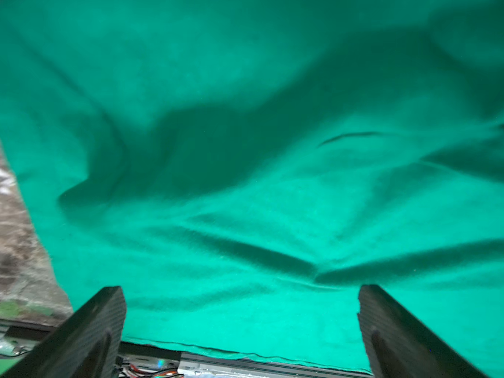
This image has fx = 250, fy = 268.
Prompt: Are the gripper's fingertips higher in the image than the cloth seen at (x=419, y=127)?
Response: No.

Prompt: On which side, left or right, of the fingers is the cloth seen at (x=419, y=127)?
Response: Right.

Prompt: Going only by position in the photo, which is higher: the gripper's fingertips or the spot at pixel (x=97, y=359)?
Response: The gripper's fingertips.

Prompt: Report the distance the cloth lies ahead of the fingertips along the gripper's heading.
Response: 0.7 inches.

